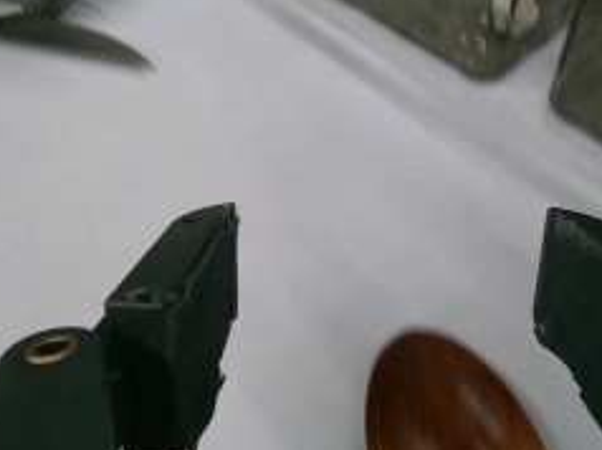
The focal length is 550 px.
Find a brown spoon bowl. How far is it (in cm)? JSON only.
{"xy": [456, 431], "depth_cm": 13.6}
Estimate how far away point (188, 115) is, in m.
0.23
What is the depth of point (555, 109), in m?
0.20
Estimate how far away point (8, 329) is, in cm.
18.3
